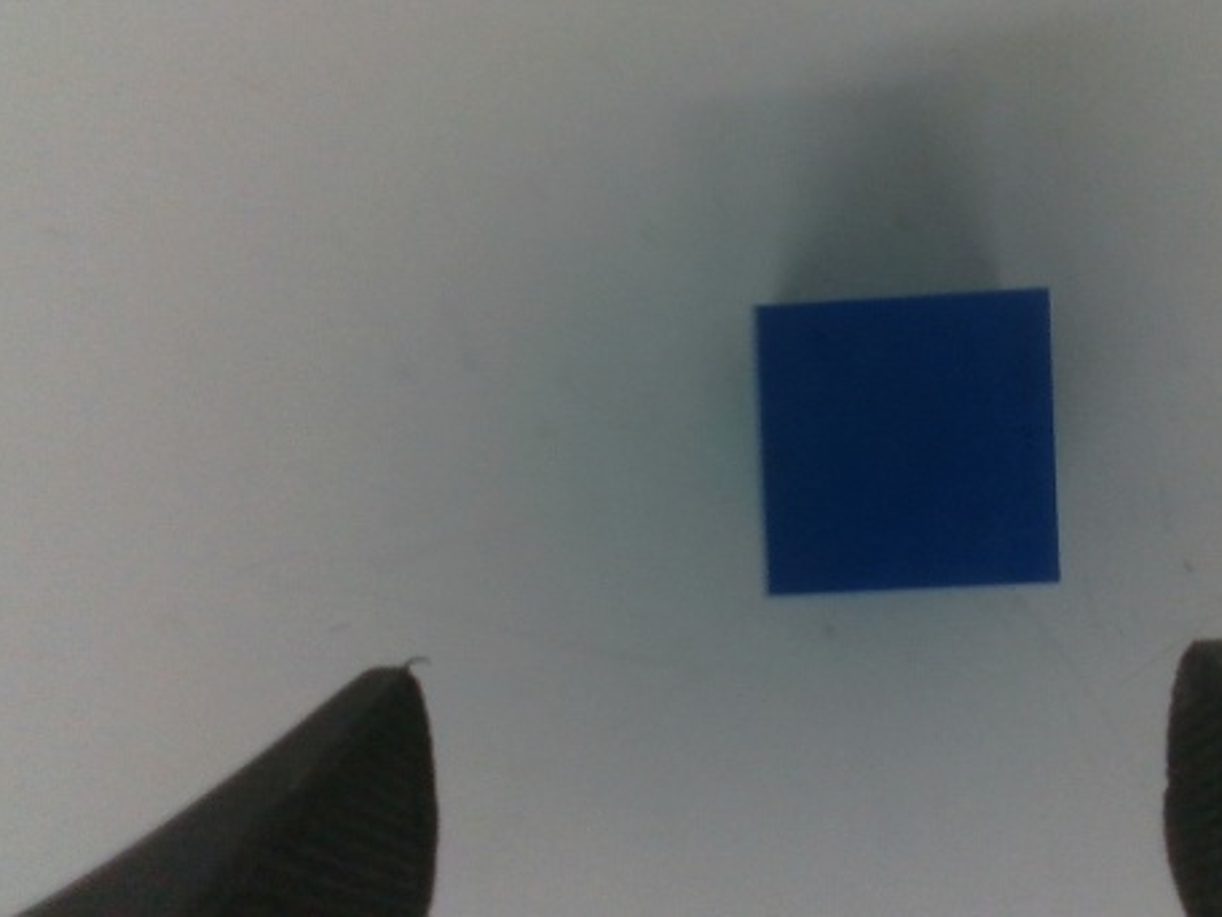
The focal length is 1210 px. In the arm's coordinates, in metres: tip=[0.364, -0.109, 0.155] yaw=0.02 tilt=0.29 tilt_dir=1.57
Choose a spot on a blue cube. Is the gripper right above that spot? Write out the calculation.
Blue cube: at (904, 379)
Where the gripper would land: (781, 573)
Offset right in the picture ≈ 0.022 m
Offset up in the picture ≈ 0.033 m
Picture right, in the arm's axes = (cos(yaw), sin(yaw)) = (cos(0.02), sin(0.02)) = (1.000, 0.020)
Picture up, in the arm's axes = (-sin(yaw), cos(yaw)) = (-0.020, 1.000)
Move = offset right × picture right + offset up × picture up = 0.022 × (1.000, 0.020) + 0.033 × (-0.020, 1.000) = (0.021, 0.033) m
Goal = tip + move = (0.364, -0.109) + (0.021, 0.033) = (0.385, -0.076) m
Distance to move = √(0.021² + 0.033²) = 0.039 m
Lined up (within 0.02 m)? 0.039 ≥ 0.02, so no
